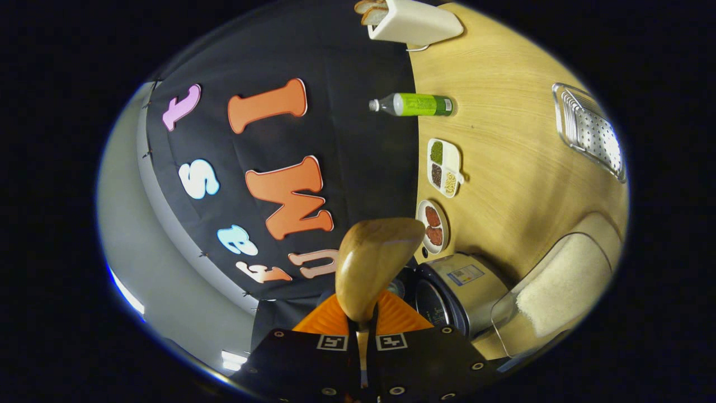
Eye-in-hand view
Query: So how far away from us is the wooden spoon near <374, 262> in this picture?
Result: Roughly 78 millimetres
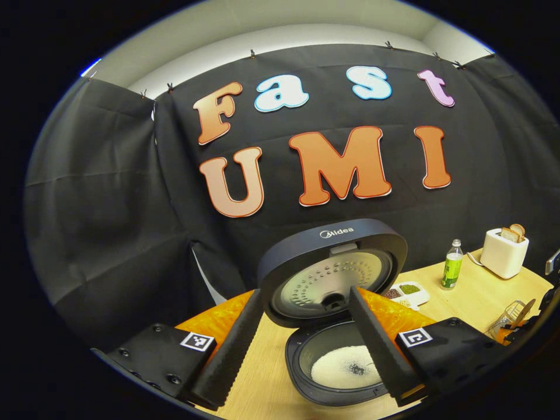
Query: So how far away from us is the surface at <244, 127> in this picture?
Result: Roughly 766 millimetres
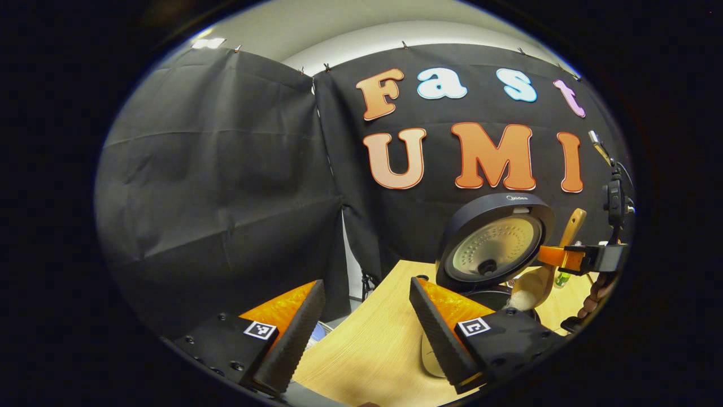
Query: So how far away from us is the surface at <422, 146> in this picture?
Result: Roughly 749 millimetres
